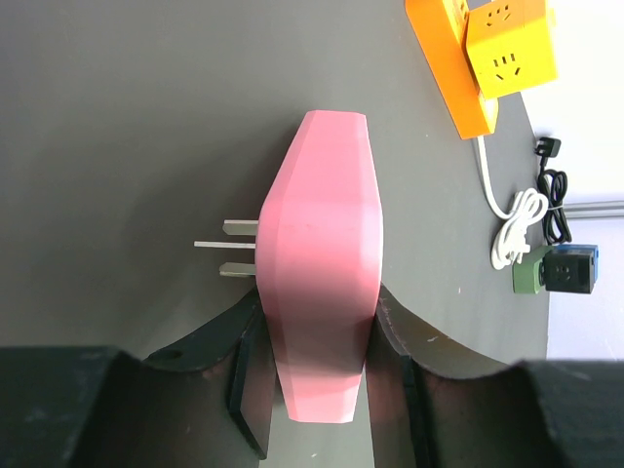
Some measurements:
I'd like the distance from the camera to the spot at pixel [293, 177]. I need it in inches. 4.2
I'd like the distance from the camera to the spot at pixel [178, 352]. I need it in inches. 3.0
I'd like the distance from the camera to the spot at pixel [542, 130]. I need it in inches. 27.4
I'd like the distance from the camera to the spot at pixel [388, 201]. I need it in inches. 11.0
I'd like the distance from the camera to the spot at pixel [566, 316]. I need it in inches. 31.5
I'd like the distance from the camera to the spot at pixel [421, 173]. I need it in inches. 12.7
